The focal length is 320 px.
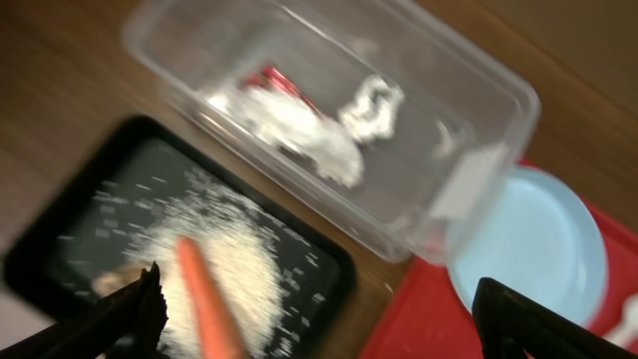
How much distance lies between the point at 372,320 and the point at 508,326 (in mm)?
282

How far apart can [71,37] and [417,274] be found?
464 mm

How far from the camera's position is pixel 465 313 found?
0.35 metres

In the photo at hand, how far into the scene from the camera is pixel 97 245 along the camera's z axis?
318 mm

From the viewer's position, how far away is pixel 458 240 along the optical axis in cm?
25.7

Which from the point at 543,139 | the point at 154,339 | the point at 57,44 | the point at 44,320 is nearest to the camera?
the point at 154,339

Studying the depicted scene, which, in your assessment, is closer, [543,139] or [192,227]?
[192,227]

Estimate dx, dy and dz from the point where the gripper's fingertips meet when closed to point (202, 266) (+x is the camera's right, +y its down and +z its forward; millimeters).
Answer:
(-111, 49, 214)

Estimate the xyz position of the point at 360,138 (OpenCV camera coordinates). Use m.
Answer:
(0.044, -0.046, 0.351)

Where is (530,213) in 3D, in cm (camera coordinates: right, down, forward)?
(24.4, 3.9, 37.1)

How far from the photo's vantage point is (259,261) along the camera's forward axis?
0.33m

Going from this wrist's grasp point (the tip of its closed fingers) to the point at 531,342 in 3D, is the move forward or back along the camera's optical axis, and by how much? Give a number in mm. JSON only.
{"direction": "back", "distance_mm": 25}

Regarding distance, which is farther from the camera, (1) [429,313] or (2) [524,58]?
(2) [524,58]

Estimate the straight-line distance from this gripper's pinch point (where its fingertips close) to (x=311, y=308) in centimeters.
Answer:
25.4

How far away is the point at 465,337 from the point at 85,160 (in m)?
0.44

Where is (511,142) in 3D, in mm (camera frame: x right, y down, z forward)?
(168, -33, 281)

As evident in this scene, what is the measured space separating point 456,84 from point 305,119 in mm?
166

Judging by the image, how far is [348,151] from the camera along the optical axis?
0.31 m

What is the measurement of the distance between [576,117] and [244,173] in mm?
425

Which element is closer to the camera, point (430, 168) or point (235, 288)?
point (235, 288)

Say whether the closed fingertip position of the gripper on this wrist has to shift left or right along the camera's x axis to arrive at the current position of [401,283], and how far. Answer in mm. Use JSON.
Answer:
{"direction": "right", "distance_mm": 89}

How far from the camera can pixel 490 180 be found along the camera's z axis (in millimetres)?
270

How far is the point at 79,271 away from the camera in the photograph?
1.023 ft

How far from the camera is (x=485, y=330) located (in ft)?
0.29

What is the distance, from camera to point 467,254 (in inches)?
13.92

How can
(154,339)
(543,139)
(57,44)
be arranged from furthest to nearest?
(543,139)
(57,44)
(154,339)

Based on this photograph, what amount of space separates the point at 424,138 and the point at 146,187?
31.1 cm
